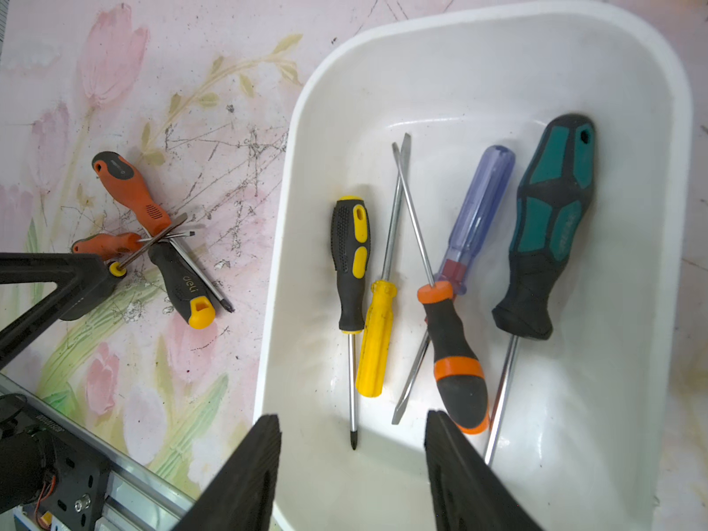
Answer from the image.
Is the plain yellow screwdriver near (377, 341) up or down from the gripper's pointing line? down
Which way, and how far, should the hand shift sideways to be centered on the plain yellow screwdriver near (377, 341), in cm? 1.6 cm to the right
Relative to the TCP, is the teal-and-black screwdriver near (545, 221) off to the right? yep
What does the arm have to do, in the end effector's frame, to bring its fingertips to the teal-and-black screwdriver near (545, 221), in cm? 9.6 cm to the right, 3.8 cm up, 7.9 cm forward
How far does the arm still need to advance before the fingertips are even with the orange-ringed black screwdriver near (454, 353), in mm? 61 mm
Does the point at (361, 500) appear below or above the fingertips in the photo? below
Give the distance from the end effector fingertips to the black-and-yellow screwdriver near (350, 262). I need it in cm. 10.9 cm
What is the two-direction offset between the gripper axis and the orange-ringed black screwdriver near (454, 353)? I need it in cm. 5.6 cm to the right, 2.7 cm down
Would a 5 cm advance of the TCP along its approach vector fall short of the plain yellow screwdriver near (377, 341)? yep
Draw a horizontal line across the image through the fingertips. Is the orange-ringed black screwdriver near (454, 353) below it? nope
